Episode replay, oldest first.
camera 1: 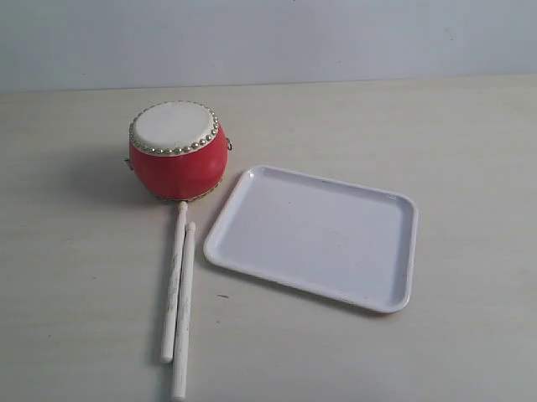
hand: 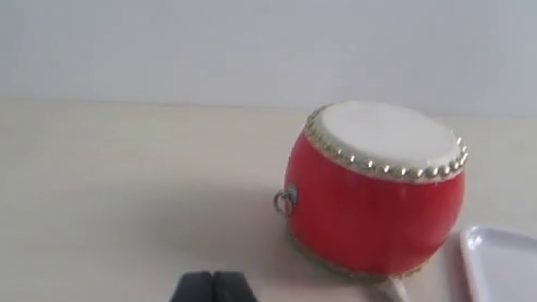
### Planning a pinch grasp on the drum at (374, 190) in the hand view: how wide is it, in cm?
approximately 13.4 centimeters

